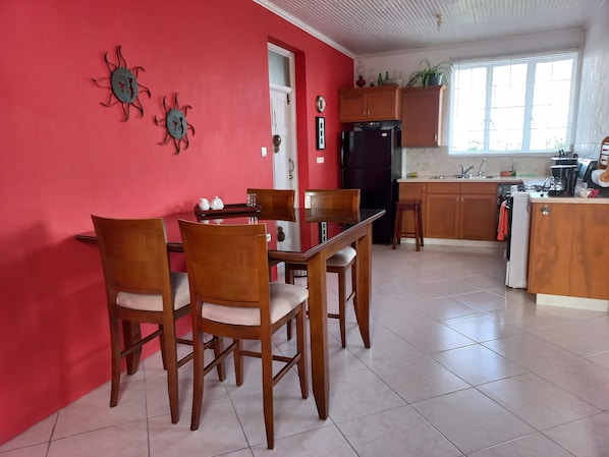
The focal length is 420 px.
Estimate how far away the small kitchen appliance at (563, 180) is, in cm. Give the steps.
Opposite edges: (563, 164), (563, 195)
True span ≈ 24.7 cm
Span in pixels = 195 - 164 = 31 px
Depth = focal length · true span / span in pixels = 420 · 24.7 / 31 = 334.6 cm
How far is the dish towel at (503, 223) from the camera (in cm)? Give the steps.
Opposite edges: (504, 200), (501, 241)
True span ≈ 40.2 cm
Span in pixels = √((504 - 501)² + (241 - 200)²) = 41 px
Depth = focal length · true span / span in pixels = 420 · 40.2 / 41 = 411.8 cm
